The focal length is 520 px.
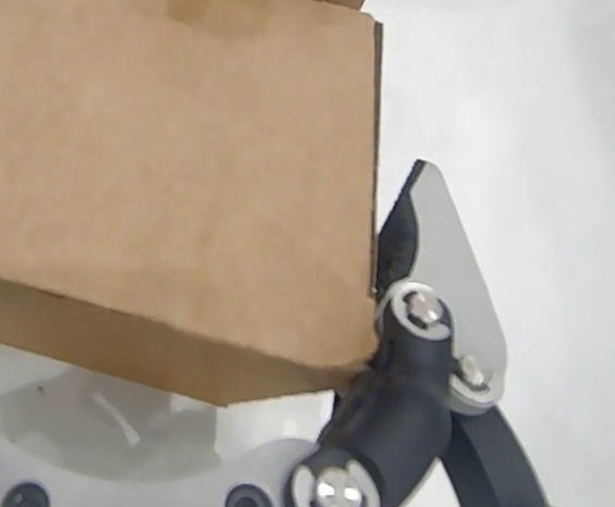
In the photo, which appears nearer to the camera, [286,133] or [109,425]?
[286,133]

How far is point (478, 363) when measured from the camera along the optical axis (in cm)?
9.7

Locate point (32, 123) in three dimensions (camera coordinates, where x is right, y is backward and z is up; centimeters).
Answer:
(-4.3, -7.5, 2.0)

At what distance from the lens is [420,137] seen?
22.5cm

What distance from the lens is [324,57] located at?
11.0cm

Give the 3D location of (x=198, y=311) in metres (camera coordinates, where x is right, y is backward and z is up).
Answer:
(-0.015, -0.077, -0.009)

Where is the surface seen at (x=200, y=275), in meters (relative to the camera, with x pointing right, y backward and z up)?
(-0.015, -0.078, -0.004)

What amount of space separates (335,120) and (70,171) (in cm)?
5.2

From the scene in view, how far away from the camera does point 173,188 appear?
83 millimetres

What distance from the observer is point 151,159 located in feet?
0.27

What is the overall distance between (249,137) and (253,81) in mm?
14

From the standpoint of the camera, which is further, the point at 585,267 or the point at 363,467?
the point at 585,267

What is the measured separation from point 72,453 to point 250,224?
0.09 meters

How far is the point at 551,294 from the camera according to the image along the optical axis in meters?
0.22

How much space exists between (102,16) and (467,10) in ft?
0.75

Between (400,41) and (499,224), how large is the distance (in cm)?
8.7

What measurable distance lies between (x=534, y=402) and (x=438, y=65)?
136mm

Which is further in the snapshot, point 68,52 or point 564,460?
point 564,460

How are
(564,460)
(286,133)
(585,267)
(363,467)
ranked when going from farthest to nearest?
(585,267) → (564,460) → (286,133) → (363,467)

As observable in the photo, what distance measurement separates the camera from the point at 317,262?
8.8cm

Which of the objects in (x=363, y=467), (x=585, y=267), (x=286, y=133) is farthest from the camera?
(x=585, y=267)

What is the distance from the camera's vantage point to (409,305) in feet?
0.31

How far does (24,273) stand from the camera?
0.217 feet
